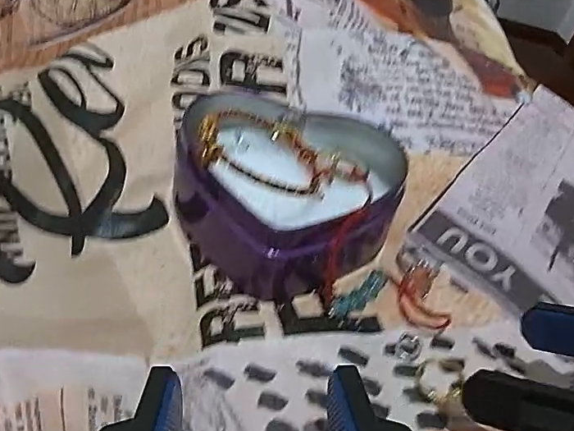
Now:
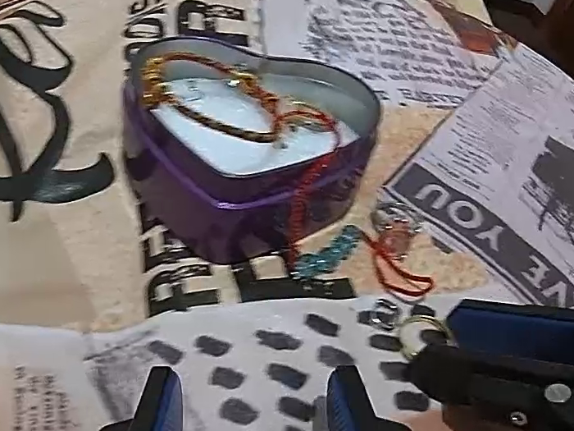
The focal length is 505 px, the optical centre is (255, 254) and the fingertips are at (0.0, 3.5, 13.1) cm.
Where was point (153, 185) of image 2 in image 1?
[205, 229]
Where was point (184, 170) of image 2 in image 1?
[235, 220]
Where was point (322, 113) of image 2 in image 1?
[355, 166]
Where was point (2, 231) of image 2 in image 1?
[64, 265]
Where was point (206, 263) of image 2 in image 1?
[253, 300]
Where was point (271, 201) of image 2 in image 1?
[311, 249]
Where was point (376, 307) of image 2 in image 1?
[400, 340]
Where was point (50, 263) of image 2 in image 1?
[110, 296]
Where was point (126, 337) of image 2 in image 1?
[183, 366]
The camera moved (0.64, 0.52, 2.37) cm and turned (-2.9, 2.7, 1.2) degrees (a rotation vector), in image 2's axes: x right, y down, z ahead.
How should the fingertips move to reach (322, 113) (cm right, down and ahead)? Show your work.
Match in image 1: (355, 166)
Lens distortion: too large to triangulate
Depth by eye ~ 19.3 cm
Right of the camera ~ 2.7 cm
Down from the camera ~ -5.6 cm
Offset = (right, down, depth) - fingertips = (2.7, -5.6, 19.3) - (0.0, 3.5, 13.1) = (2.7, -9.1, 6.2) cm
Between the fingers? no
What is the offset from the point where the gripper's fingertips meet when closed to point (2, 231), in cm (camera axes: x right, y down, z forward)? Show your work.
Match in image 1: (64, 265)
Lens distortion: too large to triangulate
Depth by eye ~ 17.8 cm
Right of the camera ~ -9.8 cm
Down from the camera ~ -0.9 cm
Offset = (right, down, depth) - fingertips = (-9.8, -0.9, 17.8) - (0.0, 3.5, 13.1) = (-9.8, -4.4, 4.7) cm
Between the fingers? no
